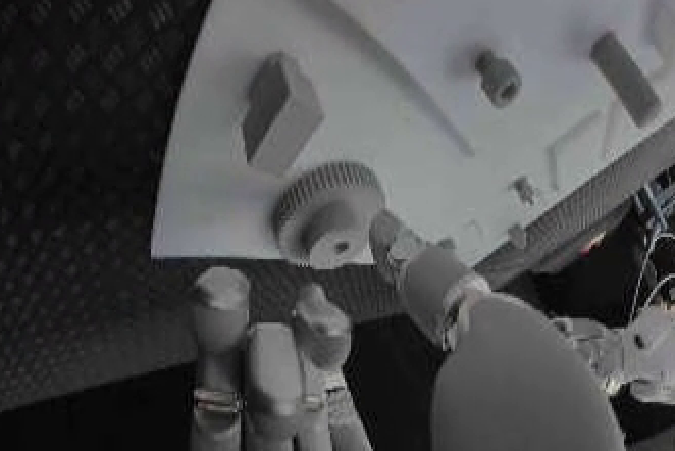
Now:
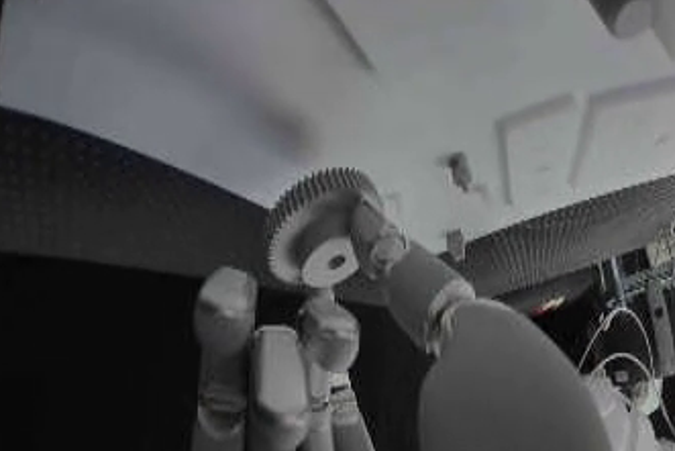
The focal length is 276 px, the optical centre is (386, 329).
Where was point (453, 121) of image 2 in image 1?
[518, 159]
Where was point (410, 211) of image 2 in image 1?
[483, 225]
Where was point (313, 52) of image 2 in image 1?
[434, 155]
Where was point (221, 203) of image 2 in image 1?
[344, 271]
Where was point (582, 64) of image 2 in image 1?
[604, 91]
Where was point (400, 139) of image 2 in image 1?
[482, 184]
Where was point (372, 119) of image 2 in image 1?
[465, 180]
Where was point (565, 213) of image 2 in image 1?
[599, 175]
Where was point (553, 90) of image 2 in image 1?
[585, 113]
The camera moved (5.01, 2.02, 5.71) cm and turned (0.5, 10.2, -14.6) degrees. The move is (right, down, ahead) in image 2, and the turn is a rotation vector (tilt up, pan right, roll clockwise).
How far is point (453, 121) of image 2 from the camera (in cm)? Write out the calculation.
Match in image 1: (518, 159)
Lens distortion: too large to triangulate
Depth by eye ≈ 14.0 cm
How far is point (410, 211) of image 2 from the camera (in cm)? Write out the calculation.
Match in image 1: (483, 225)
Lens distortion: too large to triangulate
Depth by eye ≈ 23.1 cm
